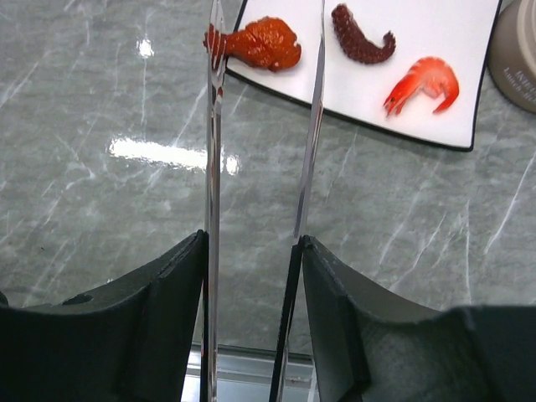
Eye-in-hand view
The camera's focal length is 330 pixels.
Horizontally, the gripper falls on this side of the shrimp at <430, 74> in the photo: left
Direction to move the gripper sideways, away from the white plate at <449, 29>: left.
